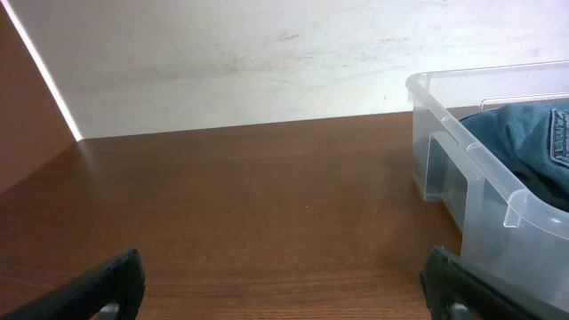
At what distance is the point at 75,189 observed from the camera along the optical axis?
1.591ft

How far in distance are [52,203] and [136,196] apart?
5.70 inches

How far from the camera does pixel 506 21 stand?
499mm

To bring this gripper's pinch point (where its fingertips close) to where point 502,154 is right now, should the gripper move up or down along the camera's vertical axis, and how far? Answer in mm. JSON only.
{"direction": "up", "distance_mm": 40}

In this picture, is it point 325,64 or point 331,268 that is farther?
point 325,64

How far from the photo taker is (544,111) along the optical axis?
279 mm

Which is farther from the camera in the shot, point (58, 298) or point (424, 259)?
point (424, 259)

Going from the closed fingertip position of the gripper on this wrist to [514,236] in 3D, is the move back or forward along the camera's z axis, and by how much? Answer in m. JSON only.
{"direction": "forward", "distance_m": 0.091}

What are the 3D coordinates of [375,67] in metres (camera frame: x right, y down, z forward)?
(0.172, -0.180, 0.553)

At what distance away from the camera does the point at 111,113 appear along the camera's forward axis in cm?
64.0

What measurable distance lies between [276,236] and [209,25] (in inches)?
16.40

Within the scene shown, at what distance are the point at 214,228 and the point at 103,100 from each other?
0.461m

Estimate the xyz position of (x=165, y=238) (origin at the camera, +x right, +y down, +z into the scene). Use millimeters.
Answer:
(-149, 97, 357)

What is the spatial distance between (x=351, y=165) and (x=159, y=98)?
1.416 ft

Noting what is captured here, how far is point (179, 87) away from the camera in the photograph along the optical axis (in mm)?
600

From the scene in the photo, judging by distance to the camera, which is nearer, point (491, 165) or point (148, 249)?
point (491, 165)

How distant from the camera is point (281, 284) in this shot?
28.2 centimetres

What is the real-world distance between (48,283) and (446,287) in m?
0.401

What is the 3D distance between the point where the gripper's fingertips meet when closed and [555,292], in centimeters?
18.5

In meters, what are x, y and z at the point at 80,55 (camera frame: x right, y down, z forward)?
(-0.420, -0.215, 0.584)

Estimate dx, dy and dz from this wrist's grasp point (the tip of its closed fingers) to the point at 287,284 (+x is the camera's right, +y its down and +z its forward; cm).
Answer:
(0.3, 8.7, 18.6)

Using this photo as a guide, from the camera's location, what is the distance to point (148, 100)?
61.9cm

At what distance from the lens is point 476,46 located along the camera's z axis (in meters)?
0.523

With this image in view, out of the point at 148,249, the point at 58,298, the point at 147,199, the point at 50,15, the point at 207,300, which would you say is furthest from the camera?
the point at 50,15

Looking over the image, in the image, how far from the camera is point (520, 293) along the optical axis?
6.3 centimetres

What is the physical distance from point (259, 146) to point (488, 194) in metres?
0.390

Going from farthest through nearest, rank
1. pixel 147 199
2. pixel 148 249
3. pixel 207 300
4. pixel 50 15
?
pixel 50 15 > pixel 147 199 > pixel 148 249 > pixel 207 300
